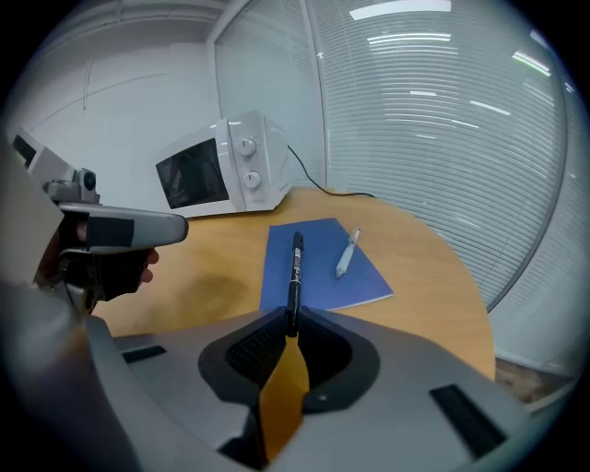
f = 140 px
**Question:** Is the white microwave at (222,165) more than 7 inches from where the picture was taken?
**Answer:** Yes

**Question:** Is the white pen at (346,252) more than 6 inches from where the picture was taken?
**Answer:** Yes

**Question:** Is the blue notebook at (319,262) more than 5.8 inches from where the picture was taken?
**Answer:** Yes

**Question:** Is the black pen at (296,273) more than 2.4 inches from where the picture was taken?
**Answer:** Yes

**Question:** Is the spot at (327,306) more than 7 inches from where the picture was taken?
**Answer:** No

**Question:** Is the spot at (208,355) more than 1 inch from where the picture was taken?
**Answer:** Yes

